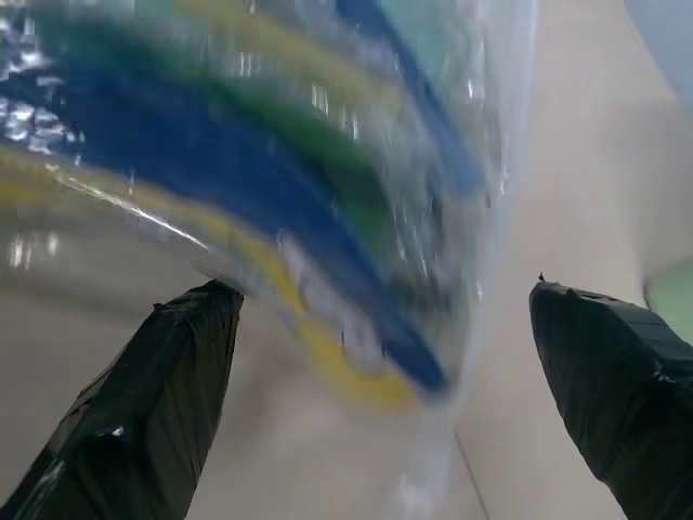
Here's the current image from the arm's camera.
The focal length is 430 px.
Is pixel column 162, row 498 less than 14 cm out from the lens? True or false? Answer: True
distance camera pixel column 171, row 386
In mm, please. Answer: Approx. 64 mm
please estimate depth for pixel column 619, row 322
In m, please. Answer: Approx. 0.071 m
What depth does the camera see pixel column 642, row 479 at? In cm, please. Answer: Approx. 6.5 cm
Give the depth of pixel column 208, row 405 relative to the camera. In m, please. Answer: Approx. 0.077 m
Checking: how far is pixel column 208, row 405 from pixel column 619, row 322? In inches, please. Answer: Approx. 2.9 in
